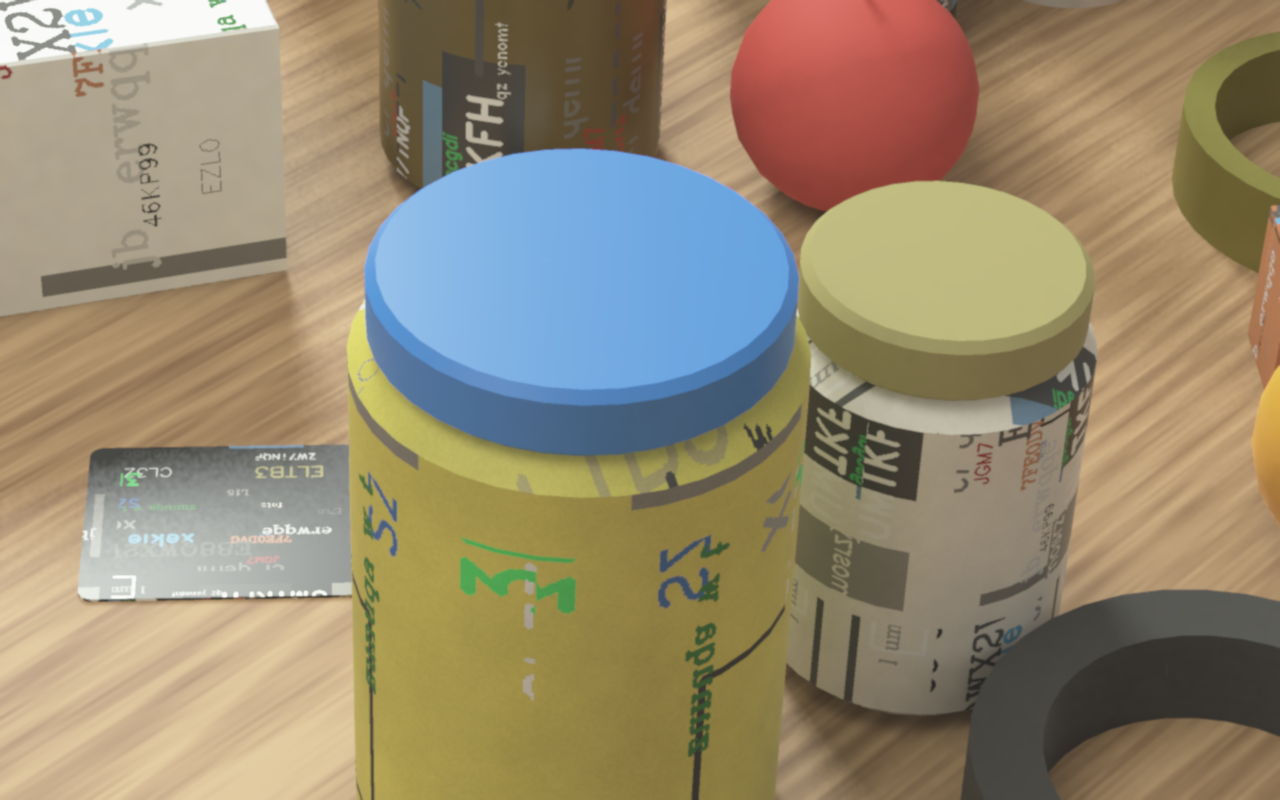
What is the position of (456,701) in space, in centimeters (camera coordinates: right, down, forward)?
(-3.5, 5.7, 64.3)

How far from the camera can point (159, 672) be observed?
740 mm

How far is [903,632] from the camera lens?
0.716m

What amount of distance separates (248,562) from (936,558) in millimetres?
163

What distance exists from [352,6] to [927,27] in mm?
185

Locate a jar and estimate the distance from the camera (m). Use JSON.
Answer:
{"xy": [574, 486], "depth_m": 0.605}

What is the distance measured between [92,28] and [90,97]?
1.7cm

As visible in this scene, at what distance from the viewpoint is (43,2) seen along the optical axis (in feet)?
2.688

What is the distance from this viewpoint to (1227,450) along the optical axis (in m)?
0.816

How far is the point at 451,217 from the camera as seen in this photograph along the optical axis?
63.8 cm

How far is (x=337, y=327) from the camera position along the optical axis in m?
0.842

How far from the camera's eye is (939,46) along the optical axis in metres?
0.858

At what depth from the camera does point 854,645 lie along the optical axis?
722mm

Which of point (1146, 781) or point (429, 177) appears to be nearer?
point (1146, 781)

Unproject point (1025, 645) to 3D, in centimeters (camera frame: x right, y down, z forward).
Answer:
(8.2, 5.2, 72.1)

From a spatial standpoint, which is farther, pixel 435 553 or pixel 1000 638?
pixel 1000 638

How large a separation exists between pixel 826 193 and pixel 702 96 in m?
0.079

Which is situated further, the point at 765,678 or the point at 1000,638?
the point at 1000,638
